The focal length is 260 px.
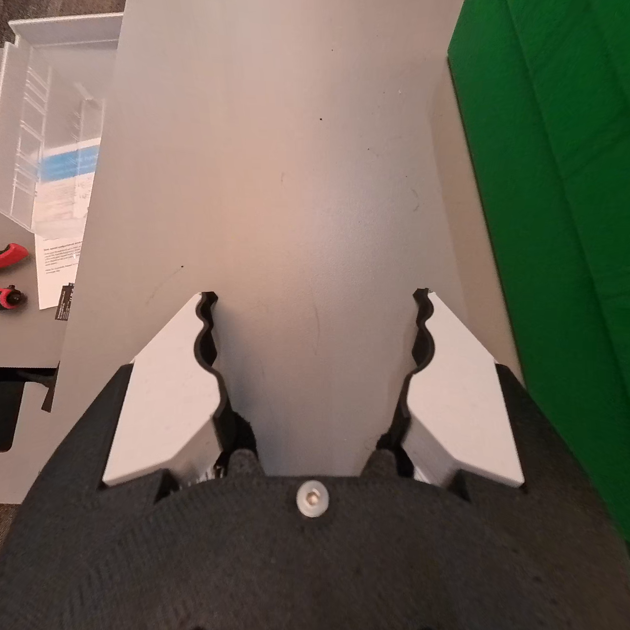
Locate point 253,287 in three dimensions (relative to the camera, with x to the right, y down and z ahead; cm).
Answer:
(-3.4, -1.5, 14.6)

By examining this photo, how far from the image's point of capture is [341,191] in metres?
0.157

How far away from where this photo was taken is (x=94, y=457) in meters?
0.059

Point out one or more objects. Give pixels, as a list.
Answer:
- clear plastic organiser (43, 102)

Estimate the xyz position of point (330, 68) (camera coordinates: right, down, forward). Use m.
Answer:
(0.010, -0.161, 0.173)

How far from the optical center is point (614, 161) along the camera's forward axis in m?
0.083

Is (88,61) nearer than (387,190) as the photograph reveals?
No

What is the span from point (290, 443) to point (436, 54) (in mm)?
256

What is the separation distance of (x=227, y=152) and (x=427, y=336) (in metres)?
0.157

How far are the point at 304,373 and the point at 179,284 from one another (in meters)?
0.085

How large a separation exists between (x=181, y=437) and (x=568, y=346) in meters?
0.141

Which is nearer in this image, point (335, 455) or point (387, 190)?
point (335, 455)

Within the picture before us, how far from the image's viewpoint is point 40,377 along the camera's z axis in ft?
1.227

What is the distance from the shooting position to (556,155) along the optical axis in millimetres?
102

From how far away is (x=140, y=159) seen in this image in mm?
160

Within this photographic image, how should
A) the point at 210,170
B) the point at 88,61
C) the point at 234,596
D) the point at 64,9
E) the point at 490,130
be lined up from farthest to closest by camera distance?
the point at 64,9
the point at 88,61
the point at 210,170
the point at 490,130
the point at 234,596

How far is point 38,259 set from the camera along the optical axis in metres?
0.414

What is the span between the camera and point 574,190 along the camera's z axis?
0.316 ft
